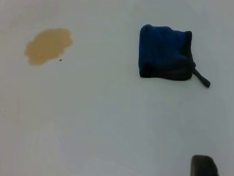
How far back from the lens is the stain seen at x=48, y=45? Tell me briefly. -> 24.3 inches, roughly.
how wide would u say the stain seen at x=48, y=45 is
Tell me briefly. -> Somewhere near 3.6 inches.
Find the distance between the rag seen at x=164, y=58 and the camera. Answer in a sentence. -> The rag seen at x=164, y=58 sits about 22.4 inches away.
